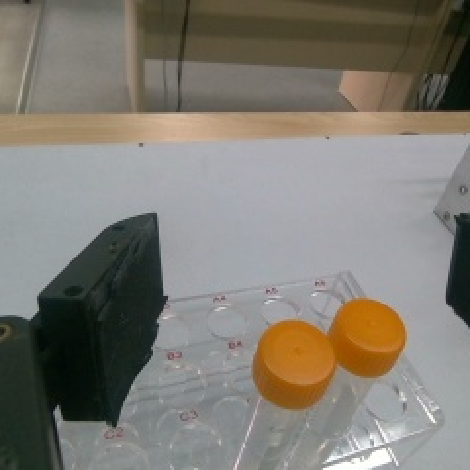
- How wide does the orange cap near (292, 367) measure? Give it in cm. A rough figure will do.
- Approximately 2 cm.
